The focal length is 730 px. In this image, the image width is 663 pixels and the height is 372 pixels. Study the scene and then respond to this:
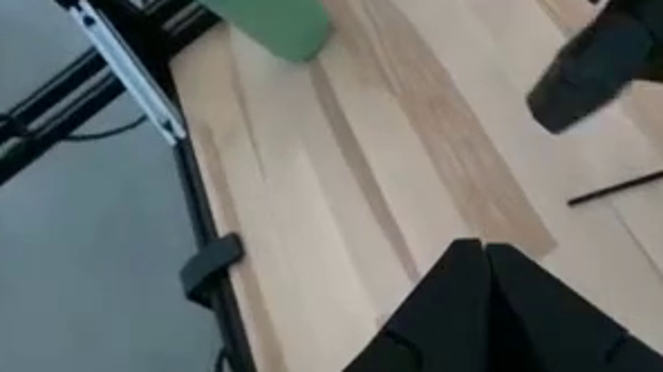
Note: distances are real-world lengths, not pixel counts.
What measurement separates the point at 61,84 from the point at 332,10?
1.080 ft

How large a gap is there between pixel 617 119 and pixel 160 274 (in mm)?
1514

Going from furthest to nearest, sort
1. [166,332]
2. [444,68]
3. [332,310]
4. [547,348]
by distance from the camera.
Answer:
1. [166,332]
2. [444,68]
3. [332,310]
4. [547,348]

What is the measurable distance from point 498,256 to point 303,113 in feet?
1.763

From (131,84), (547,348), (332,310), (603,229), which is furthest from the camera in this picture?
(131,84)

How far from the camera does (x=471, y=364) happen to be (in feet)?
0.224

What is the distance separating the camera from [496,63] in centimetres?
54.3

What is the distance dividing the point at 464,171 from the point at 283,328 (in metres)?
0.176

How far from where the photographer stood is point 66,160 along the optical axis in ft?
7.391

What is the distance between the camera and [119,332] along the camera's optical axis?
1.829 m

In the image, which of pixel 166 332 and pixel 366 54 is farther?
pixel 166 332

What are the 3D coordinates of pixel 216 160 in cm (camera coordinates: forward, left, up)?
(66.2, 10.0, 2.4)

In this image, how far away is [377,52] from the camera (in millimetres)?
614

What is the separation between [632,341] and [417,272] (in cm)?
43.9

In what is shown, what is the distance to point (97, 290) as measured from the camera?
1.934 meters

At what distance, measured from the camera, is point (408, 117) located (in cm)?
56.7

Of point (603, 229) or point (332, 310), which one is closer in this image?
point (603, 229)

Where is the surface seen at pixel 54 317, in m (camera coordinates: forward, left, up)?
(1.976, 0.701, -0.333)

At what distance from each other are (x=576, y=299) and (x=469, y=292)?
1.2cm

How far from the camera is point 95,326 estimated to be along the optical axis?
6.179ft

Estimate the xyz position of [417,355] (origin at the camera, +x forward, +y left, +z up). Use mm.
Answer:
(70, -8, -16)

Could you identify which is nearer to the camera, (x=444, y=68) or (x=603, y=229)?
(x=603, y=229)

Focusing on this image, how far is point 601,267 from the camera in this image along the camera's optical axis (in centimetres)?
43.7
